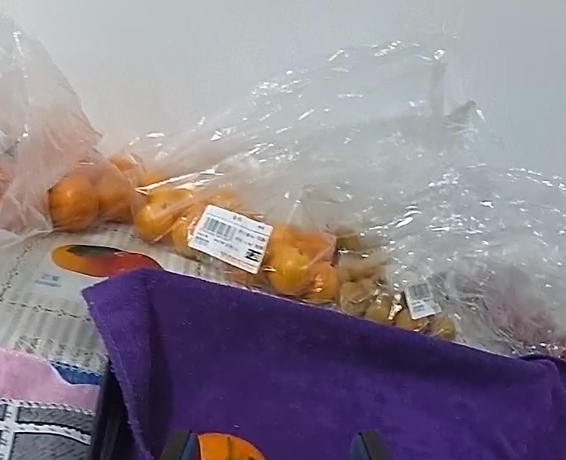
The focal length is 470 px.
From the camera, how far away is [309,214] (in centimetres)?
37.2

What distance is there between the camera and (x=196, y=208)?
1.163 ft

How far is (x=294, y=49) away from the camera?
1.296ft

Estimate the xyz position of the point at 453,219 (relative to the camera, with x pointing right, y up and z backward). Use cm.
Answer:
(14.2, 1.3, -37.3)

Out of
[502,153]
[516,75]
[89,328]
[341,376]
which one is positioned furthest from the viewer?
[502,153]

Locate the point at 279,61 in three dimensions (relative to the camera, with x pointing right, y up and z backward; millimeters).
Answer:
(-2, 152, -398)

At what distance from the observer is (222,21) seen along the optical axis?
377mm

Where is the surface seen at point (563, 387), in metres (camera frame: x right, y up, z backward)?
(0.228, -0.115, -0.310)

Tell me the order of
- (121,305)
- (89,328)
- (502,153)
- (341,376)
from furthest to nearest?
(502,153) > (341,376) > (89,328) > (121,305)

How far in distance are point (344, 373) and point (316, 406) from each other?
0.038 meters

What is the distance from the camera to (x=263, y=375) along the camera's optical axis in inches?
9.94

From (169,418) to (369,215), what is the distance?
247 millimetres

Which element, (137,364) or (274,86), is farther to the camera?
(274,86)

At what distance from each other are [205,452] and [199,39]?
0.340 m

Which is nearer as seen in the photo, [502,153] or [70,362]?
[70,362]

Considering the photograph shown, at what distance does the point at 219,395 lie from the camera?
0.747ft

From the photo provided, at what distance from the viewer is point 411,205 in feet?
1.266

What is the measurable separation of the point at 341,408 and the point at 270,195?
0.573ft

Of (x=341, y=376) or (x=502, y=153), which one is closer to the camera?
(x=341, y=376)

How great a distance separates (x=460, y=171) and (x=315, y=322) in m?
0.204

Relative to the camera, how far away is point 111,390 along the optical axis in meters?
0.172

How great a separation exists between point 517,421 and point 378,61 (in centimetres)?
28.2

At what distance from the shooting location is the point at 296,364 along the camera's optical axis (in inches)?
10.48
